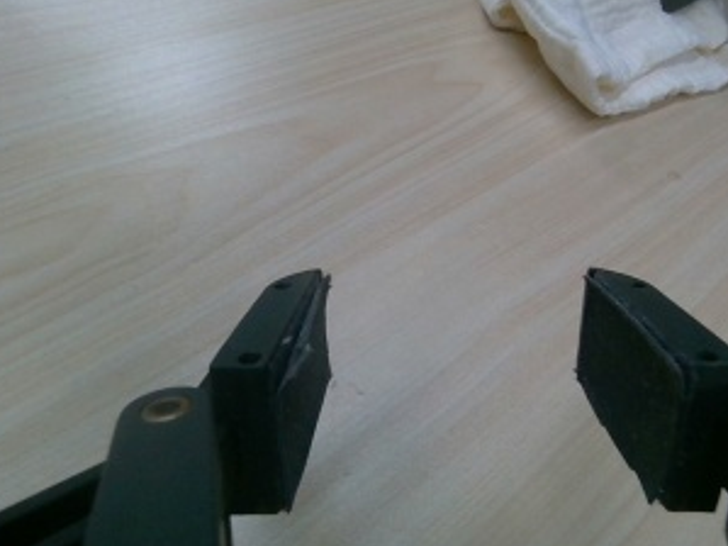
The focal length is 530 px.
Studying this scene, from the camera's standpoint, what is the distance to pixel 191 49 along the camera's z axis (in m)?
0.227

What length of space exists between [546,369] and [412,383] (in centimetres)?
4.4

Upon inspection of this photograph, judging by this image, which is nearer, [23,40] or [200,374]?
[200,374]

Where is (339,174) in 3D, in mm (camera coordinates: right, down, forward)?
(-9, -37, 198)

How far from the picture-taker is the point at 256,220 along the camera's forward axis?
182 mm

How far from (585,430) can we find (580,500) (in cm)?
2.1

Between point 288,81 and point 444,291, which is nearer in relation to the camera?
point 444,291

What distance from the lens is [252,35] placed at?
23.8 centimetres

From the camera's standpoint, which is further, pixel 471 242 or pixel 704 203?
pixel 704 203

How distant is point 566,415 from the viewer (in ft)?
0.509

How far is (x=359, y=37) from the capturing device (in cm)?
24.7

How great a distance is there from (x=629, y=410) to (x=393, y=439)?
0.255ft

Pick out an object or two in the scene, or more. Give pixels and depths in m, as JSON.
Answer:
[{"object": "cloth", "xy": [619, 40], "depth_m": 0.253}]

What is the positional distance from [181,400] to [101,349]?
9.3 cm

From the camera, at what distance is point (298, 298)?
0.092 m

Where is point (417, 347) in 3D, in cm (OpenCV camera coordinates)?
(1.7, 2.3, 16.2)

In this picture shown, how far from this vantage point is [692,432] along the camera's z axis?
2.60 inches

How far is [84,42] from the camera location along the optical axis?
221mm
